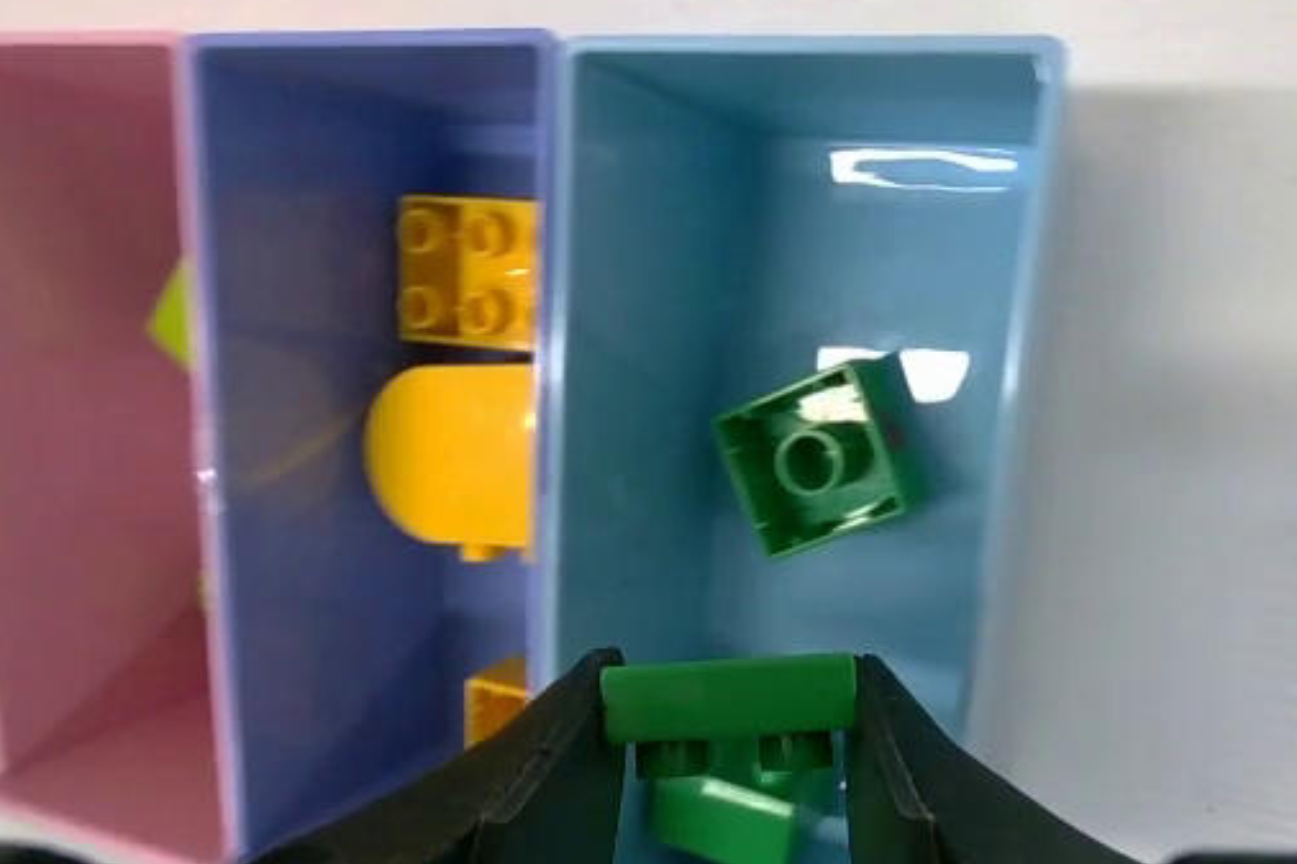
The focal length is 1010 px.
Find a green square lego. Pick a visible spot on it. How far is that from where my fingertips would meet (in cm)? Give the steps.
Where the fingertips would meet: pixel (734, 678), depth ≈ 14.9 cm
Green square lego: pixel (821, 467), depth ≈ 20.4 cm
Forward = object depth - fingertip depth = 20.4 - 14.9 = 5.5 cm
Right of the fingertips ≈ 1.5 cm
Down from the fingertips ≈ -3.5 cm
Distance = √(forward² + right² + down²) = √(5.5² + 1.5² + (-3.5)²) = 6.7 cm
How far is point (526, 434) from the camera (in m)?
0.200
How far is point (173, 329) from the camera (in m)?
0.231
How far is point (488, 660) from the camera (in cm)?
25.8
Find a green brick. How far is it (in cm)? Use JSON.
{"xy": [718, 698], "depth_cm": 12.4}
